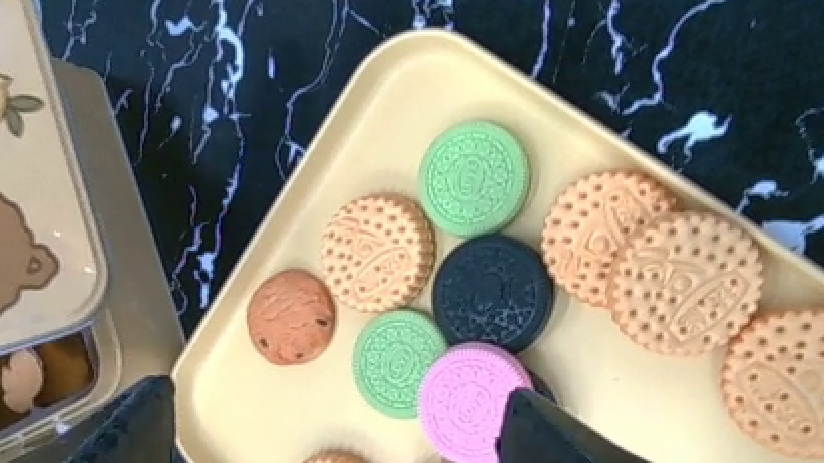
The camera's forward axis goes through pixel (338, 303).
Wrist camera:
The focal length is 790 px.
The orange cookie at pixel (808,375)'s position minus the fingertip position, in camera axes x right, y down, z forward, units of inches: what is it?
(5.8, 0.1, 3.6)

